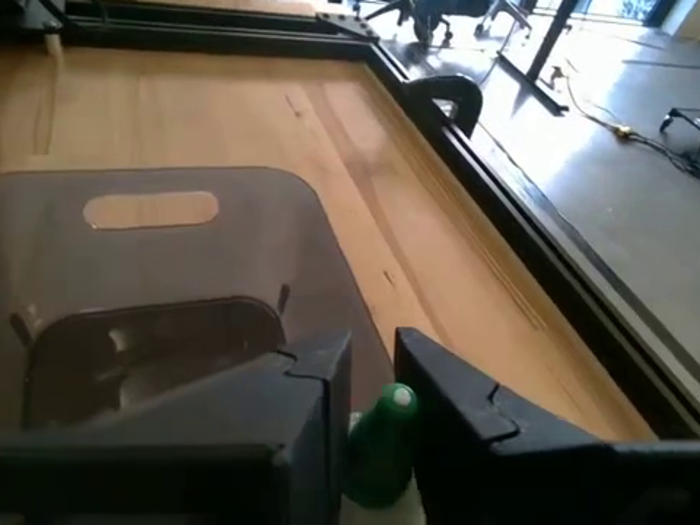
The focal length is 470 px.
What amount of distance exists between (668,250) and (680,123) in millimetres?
1376

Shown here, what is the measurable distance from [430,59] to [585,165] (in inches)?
44.95

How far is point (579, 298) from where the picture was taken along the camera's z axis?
30.5 cm

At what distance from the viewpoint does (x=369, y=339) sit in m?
0.259

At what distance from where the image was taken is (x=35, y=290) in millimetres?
200

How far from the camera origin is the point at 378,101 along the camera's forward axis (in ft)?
1.562

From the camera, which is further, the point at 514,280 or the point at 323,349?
the point at 514,280

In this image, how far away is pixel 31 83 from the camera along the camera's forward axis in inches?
14.31

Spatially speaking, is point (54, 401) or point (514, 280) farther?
point (514, 280)

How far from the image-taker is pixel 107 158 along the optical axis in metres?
0.322

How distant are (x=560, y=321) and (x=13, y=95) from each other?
42.8cm

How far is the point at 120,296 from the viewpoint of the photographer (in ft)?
0.747

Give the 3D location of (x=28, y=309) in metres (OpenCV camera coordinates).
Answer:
(-0.144, 0.021, 0.204)

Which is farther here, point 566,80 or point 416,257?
point 566,80

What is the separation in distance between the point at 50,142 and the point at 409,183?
266 mm

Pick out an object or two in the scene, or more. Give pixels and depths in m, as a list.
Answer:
- dark grey bin [150,292]: 0.234 m

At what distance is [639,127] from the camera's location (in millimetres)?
2744

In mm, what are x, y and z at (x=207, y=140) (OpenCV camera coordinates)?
(-111, -95, 362)
